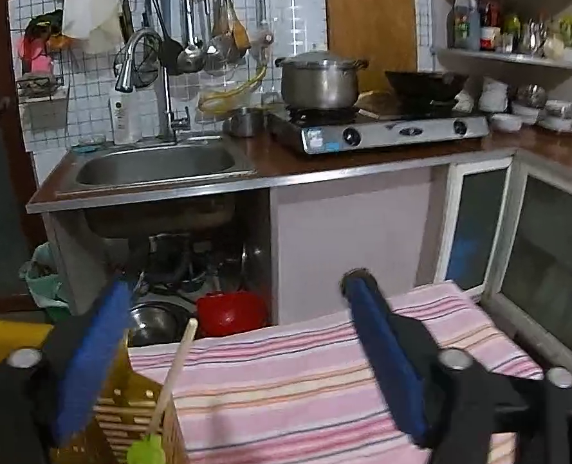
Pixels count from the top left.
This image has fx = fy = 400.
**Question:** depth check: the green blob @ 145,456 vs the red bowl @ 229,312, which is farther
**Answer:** The more distant is the red bowl.

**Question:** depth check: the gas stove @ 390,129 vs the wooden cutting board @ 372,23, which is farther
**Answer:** The more distant is the wooden cutting board.

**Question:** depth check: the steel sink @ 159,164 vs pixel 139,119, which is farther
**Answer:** The more distant is pixel 139,119.

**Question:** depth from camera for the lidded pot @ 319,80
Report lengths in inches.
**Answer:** It's roughly 42.7 in from the lens.

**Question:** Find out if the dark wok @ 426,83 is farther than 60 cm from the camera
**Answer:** Yep

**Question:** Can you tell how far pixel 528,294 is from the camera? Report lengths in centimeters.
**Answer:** Estimated at 130.7 cm.

